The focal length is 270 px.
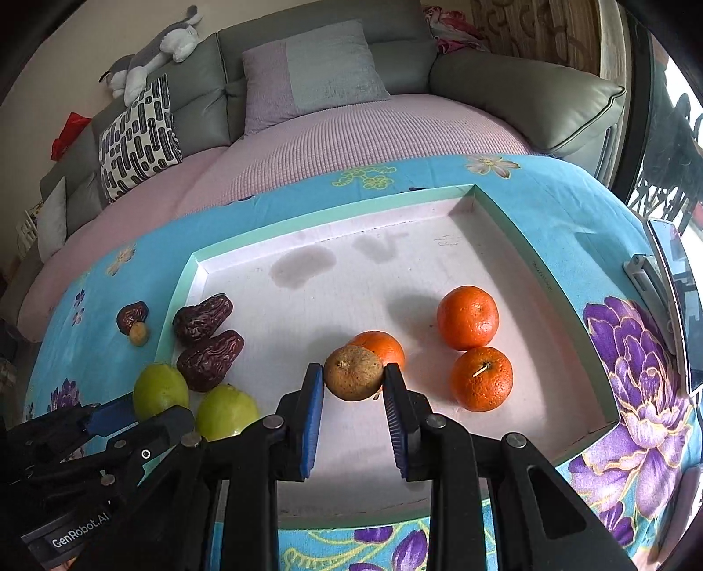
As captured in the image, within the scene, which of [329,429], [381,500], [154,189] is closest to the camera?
[381,500]

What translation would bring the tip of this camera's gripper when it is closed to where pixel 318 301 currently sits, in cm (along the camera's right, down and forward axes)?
(-2.5, -3.7, 7.2)

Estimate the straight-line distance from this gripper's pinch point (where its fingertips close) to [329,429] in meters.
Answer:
0.042

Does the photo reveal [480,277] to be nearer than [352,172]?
Yes

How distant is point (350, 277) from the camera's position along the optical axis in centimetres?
21.0

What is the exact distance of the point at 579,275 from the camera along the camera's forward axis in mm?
162

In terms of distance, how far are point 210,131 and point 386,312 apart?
3.112ft

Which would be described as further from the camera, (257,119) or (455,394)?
(257,119)

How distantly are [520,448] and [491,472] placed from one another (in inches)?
0.45

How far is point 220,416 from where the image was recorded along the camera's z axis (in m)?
0.123

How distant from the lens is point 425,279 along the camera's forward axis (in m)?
0.194

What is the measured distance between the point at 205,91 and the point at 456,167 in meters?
0.964

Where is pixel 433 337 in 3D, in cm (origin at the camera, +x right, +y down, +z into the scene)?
(5.3, 2.2, 16.6)

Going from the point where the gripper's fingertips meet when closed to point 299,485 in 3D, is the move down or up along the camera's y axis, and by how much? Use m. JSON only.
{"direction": "down", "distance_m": 0.067}

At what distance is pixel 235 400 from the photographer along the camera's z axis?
0.435 feet

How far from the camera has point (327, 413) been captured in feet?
0.489

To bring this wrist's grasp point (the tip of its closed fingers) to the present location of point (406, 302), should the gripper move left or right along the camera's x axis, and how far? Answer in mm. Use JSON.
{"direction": "right", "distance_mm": 38}

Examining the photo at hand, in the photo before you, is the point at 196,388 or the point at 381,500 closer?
the point at 381,500

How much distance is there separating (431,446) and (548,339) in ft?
0.429

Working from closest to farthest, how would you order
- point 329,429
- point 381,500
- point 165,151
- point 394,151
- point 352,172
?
1. point 381,500
2. point 329,429
3. point 352,172
4. point 394,151
5. point 165,151

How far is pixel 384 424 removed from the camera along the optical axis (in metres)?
0.139

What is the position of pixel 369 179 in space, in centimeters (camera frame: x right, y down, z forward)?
(2.3, -14.7, 29.9)

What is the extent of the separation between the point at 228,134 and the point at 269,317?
0.894 metres

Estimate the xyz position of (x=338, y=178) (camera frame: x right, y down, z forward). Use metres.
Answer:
(-0.014, -0.154, 0.313)

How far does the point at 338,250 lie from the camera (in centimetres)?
23.1

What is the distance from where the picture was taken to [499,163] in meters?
0.284

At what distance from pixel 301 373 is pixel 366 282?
8.3cm
